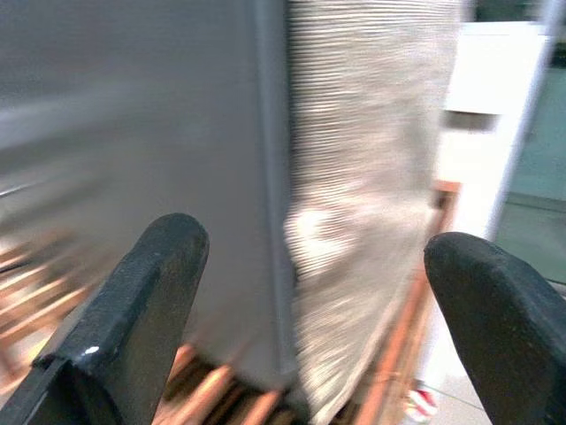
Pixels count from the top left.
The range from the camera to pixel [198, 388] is 30.1 centimeters.
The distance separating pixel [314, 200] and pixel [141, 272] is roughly 12.8 centimeters.
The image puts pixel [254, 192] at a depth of 20.3 centimeters.
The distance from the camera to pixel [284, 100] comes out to 16.6 centimeters.
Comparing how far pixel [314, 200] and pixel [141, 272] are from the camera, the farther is pixel [314, 200].
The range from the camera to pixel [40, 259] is 42.1 centimeters.
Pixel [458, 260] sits 8.4 centimeters from the camera.
